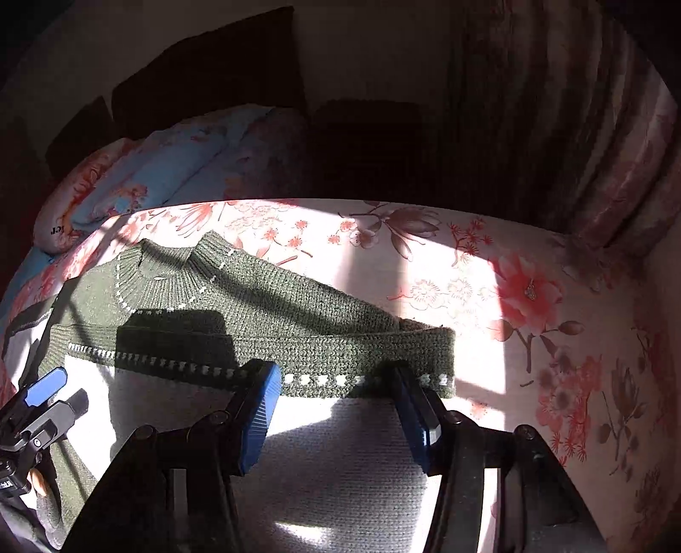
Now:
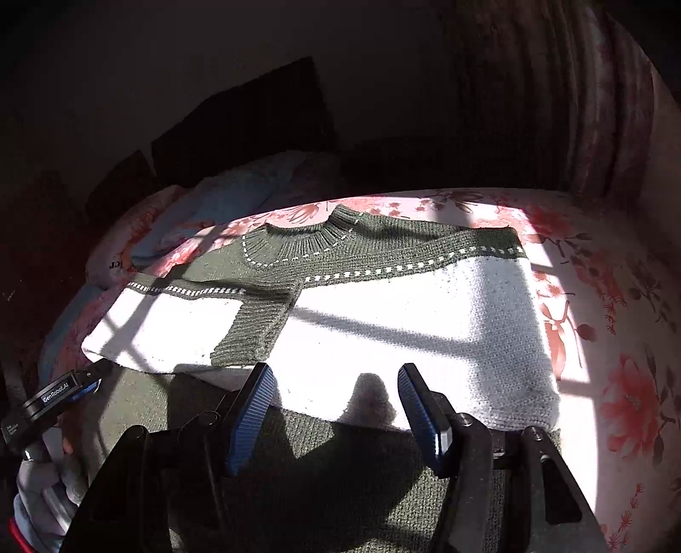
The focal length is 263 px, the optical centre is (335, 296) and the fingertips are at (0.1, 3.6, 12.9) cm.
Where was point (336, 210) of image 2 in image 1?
[203, 241]
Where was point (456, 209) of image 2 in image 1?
[389, 247]
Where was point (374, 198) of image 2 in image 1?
[281, 206]
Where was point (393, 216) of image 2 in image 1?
[286, 252]
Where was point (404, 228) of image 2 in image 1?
[279, 294]
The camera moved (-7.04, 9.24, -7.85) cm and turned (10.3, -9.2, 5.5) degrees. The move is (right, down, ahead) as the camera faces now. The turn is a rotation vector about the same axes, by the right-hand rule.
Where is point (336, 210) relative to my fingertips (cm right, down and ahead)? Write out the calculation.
In image 1: (203, 241)
Lens distortion: noticeable, but triangulation still works here
Without the rotation = (203, 241) rotated by (-10.3, 9.2, -5.5) degrees = (252, 301)
Parallax in y = 301 - 210 = 91 px
Pixels from centre = 301 - 296 = 5 px
Depth = (focal length * move down - pixels from centre * move ahead) / parallax = (263 * 9.24 - 5 * (-7.85)) / 91 = (2430.12 - (-39.25)) / 91 = 2469.37 / 91 = 27.1 cm
Right of the camera: about 0.1 cm
Down from the camera: about -9.2 cm
From the fingertips = (right, down, depth) - fingertips = (0.1, -9.2, 27.1) - (0.1, 3.6, 12.9) = (0.0, -12.8, 14.2) cm
Between the fingers? no
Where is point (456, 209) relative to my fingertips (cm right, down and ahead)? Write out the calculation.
In image 1: (389, 247)
Lens distortion: too large to triangulate
Depth by eye: about 26.6 cm
Right of the camera: about 13.8 cm
Down from the camera: about -10.0 cm
From the fingertips = (right, down, depth) - fingertips = (13.8, -10.0, 26.6) - (0.1, 3.6, 12.9) = (13.7, -13.6, 13.7) cm
Between the fingers? no
